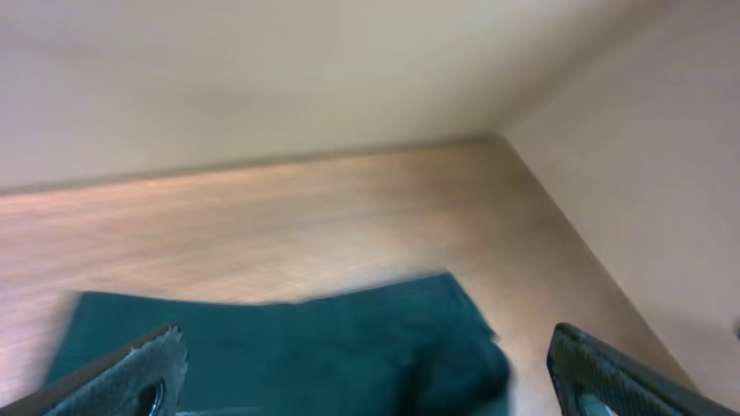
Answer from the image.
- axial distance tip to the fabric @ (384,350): 24.5 centimetres
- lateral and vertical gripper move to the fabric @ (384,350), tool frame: right: 1.6 centimetres, down: 26.5 centimetres
